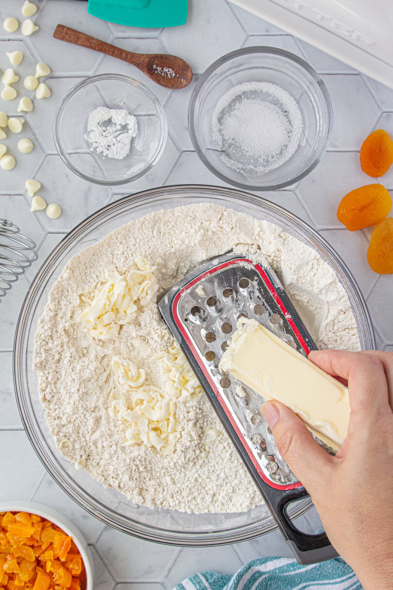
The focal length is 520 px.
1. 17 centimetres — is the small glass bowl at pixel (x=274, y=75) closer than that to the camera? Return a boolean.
False
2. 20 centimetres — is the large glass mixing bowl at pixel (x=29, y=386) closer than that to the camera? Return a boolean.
False
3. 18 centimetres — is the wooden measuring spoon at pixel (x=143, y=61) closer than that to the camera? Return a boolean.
False
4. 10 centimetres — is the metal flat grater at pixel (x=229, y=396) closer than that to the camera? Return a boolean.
False
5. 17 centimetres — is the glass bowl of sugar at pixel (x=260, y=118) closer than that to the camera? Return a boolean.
False
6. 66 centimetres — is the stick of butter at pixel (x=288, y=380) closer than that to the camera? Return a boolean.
True
